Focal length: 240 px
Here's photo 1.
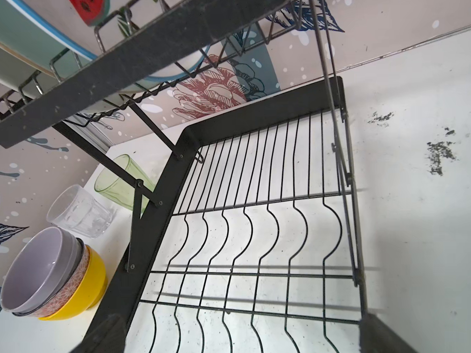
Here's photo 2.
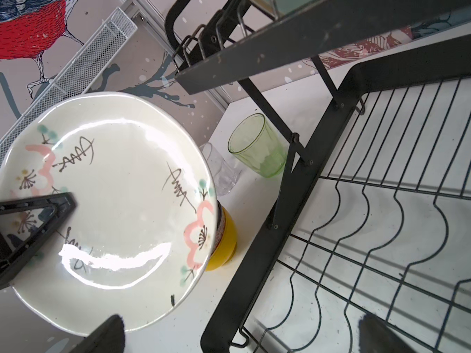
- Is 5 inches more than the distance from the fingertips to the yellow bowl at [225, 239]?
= Nope.
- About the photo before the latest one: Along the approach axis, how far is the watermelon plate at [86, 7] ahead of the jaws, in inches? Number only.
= 4.1
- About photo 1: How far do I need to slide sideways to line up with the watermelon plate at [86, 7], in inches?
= 3.5 left
